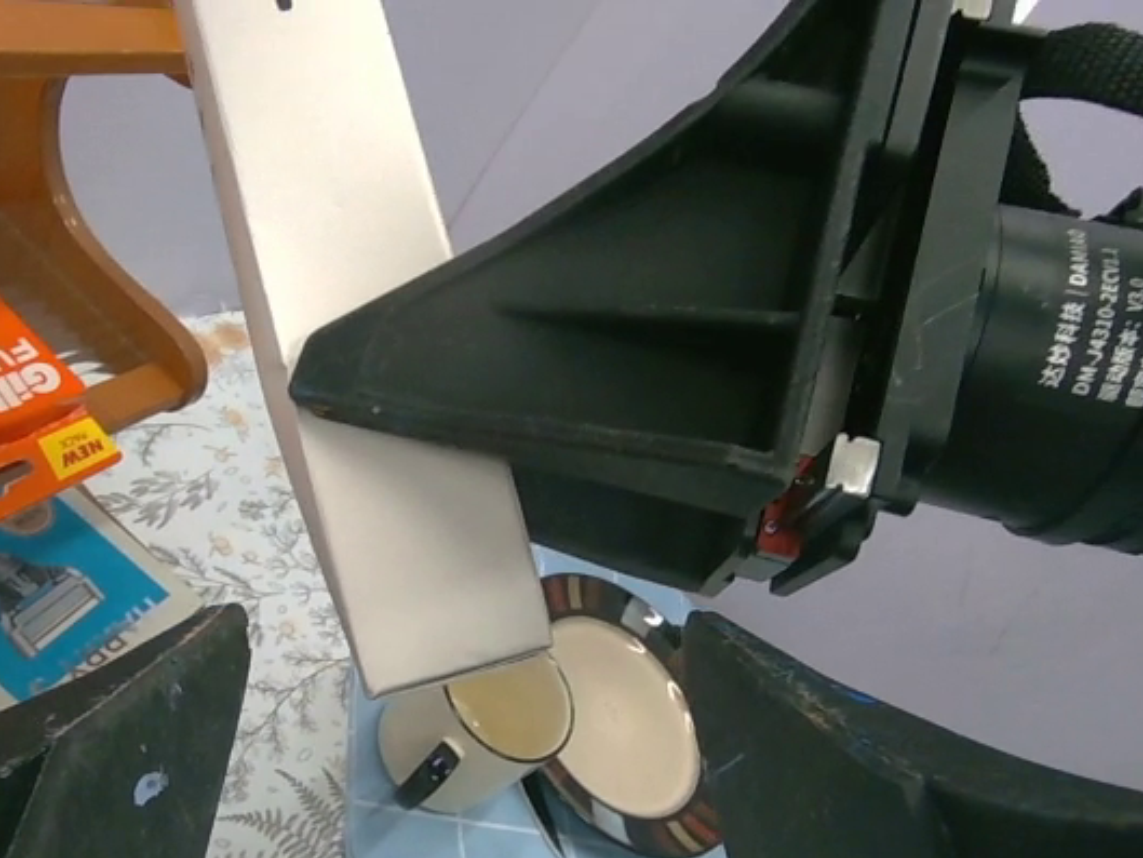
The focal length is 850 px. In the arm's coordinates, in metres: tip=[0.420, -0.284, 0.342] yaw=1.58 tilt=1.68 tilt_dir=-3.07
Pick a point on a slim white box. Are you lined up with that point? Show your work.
Slim white box: pixel (323, 178)
Where the gripper would land if it went straight down: (463, 628)
Offset right in the image ≈ -0.052 m
Offset up in the image ≈ 0.050 m
Image right, in the arm's axes = (cos(yaw), sin(yaw)) = (cos(1.58), sin(1.58)) = (-0.009, 1.000)
Image up, in the arm's axes = (-sin(yaw), cos(yaw)) = (-1.000, -0.009)
Move = offset right * image right + offset up * image up = -0.052 * (-0.009, 1.000) + 0.050 * (-1.000, -0.009) = (-0.050, -0.052) m
Goal = tip + move = (0.420, -0.284) + (-0.050, -0.052) = (0.370, -0.336) m
Length of the move = sqrt((-0.050)^2 + (-0.052)^2) = 0.072 m
Lined up (within 0.02 m)? 0.072 >= 0.02, so no
